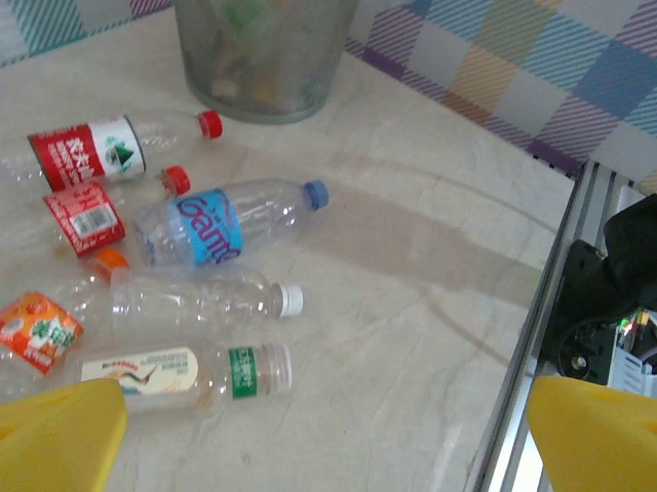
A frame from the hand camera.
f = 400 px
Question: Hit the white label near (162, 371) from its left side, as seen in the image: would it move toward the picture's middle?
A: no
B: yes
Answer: B

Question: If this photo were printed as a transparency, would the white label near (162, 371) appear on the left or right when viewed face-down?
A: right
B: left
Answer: A

